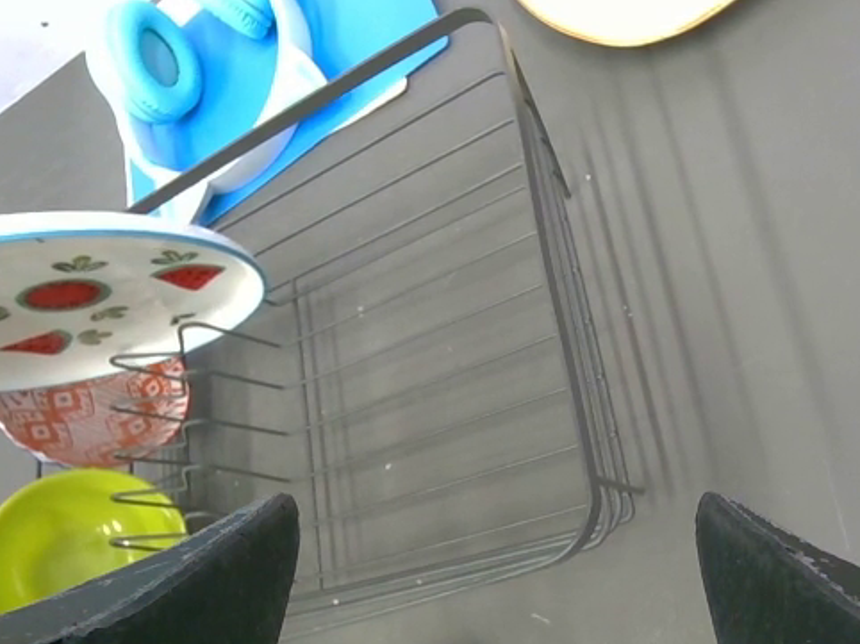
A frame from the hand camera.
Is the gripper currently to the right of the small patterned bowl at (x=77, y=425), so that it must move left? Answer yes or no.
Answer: yes
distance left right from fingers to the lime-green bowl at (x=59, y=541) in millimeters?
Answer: left 272 mm
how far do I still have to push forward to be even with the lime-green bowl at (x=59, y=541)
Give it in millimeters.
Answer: 131 mm
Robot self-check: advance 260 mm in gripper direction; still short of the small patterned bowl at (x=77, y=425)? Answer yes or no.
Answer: no
